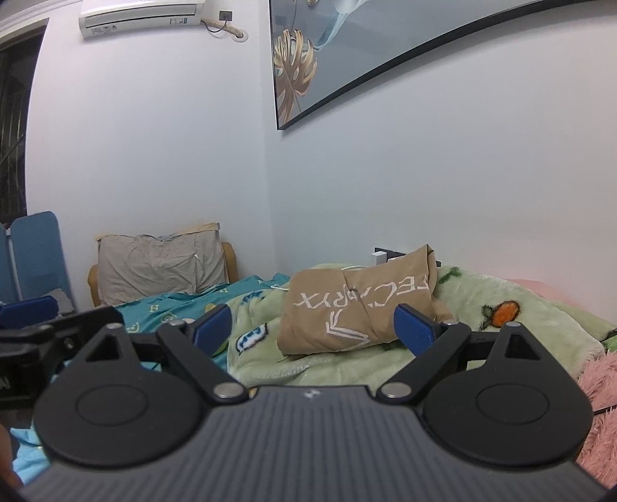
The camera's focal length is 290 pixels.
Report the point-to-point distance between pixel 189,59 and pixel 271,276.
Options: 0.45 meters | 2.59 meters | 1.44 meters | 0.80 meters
1.44 meters
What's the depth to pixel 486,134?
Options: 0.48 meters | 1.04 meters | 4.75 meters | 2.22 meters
0.48 meters
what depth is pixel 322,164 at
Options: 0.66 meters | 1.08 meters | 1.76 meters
1.08 meters
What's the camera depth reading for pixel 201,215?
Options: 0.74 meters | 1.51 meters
1.51 meters
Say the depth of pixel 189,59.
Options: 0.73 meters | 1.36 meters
1.36 meters
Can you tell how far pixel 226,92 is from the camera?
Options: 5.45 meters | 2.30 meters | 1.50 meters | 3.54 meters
1.50 meters
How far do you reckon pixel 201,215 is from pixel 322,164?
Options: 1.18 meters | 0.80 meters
0.80 meters
